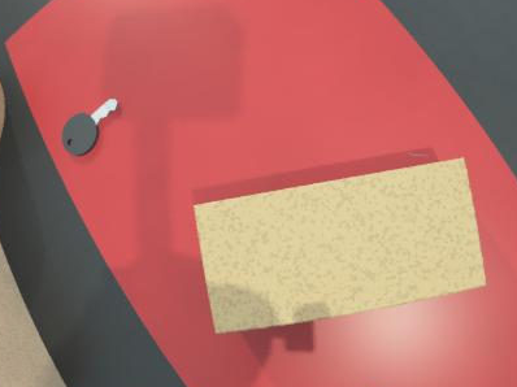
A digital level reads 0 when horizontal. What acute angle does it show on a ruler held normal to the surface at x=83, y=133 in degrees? Approximately 90°
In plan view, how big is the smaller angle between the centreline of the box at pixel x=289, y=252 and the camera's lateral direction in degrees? Approximately 9°
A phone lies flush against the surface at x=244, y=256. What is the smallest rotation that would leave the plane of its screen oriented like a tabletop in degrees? Approximately 0°
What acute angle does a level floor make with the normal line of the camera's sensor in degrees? Approximately 80°
